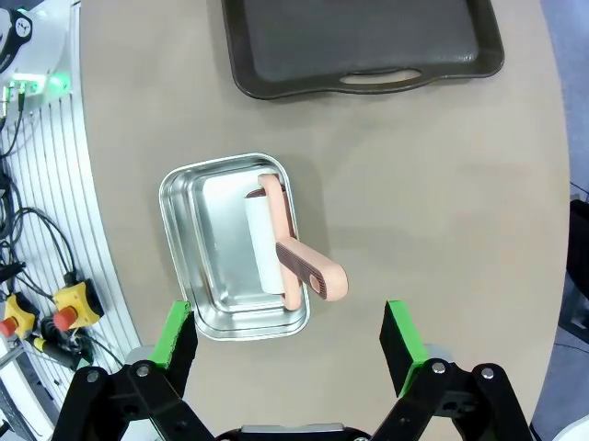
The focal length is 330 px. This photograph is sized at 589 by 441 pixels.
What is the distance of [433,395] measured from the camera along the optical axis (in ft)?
0.262

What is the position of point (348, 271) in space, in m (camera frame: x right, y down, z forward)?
(0.058, 0.051, 0.365)

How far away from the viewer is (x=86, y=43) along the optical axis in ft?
1.061

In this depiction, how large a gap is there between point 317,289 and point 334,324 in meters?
0.187

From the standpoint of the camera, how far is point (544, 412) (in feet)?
4.258

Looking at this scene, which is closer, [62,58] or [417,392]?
[417,392]

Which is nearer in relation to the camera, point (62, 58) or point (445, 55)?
point (445, 55)

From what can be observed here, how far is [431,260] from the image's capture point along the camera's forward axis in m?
0.357

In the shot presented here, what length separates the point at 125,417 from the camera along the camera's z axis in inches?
3.34

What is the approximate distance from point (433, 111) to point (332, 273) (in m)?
0.227

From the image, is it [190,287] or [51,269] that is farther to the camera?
[51,269]

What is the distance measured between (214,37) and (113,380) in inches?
13.60

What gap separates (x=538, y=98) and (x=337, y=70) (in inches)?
9.80

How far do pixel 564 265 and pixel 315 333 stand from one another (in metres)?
0.350

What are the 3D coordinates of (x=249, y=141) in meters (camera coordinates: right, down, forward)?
(-0.049, -0.088, 0.342)

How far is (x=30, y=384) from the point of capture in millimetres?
624

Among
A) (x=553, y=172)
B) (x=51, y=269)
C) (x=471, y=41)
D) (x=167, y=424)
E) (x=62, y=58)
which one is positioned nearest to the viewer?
(x=167, y=424)

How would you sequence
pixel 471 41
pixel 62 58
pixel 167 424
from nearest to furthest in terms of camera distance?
pixel 167 424 < pixel 471 41 < pixel 62 58

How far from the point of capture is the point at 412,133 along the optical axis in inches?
12.92

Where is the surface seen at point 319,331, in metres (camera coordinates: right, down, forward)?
(0.028, 0.126, 0.385)

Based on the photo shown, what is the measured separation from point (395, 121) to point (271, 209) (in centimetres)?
15.9

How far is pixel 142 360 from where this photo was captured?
0.095 metres

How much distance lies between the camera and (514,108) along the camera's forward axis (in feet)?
1.022
